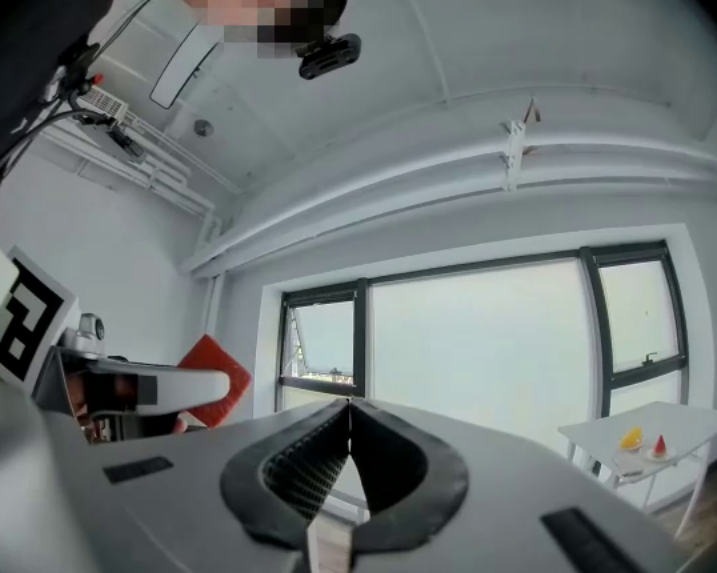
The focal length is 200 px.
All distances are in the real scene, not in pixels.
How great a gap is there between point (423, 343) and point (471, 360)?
342 mm

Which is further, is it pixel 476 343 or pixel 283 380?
pixel 283 380

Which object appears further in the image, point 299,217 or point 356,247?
point 356,247

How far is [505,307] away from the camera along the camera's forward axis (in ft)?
3.828

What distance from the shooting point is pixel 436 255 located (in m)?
1.192

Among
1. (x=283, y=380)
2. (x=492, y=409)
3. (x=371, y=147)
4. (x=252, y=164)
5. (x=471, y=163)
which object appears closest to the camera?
(x=471, y=163)

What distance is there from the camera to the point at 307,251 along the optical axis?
161.4 cm

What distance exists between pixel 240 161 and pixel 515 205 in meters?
2.704

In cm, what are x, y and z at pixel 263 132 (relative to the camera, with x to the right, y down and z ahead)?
(-96.0, -161.0, 167.9)

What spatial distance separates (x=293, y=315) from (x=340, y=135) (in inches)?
74.49

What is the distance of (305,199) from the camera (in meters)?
1.022

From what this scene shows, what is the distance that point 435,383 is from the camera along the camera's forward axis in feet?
4.053

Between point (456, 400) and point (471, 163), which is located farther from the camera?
point (456, 400)

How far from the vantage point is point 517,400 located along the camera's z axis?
97.3 cm

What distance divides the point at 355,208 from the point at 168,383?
113.8cm

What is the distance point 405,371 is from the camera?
1345mm

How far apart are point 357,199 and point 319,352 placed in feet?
4.856

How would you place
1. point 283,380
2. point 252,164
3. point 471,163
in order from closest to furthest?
point 471,163 → point 283,380 → point 252,164

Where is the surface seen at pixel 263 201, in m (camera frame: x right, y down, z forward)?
(-1.044, -0.951, 2.012)

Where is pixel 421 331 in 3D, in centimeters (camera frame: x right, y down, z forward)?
(45.0, 31.3, 137.5)

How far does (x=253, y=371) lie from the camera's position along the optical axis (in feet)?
5.066

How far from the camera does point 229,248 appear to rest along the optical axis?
1647mm

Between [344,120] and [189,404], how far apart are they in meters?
2.275
